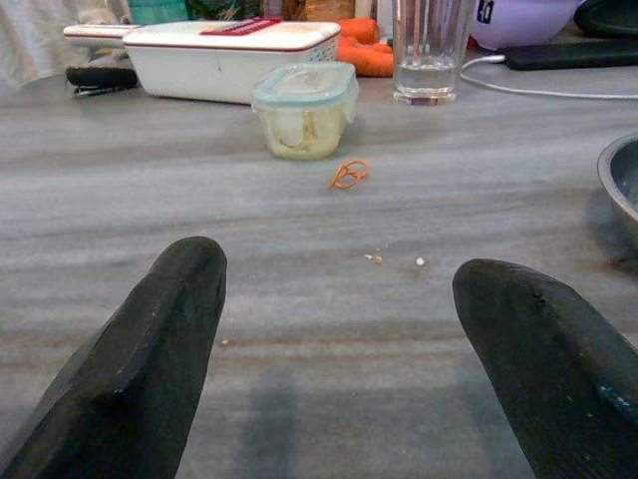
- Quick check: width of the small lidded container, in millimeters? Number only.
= 70
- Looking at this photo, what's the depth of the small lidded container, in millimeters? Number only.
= 248
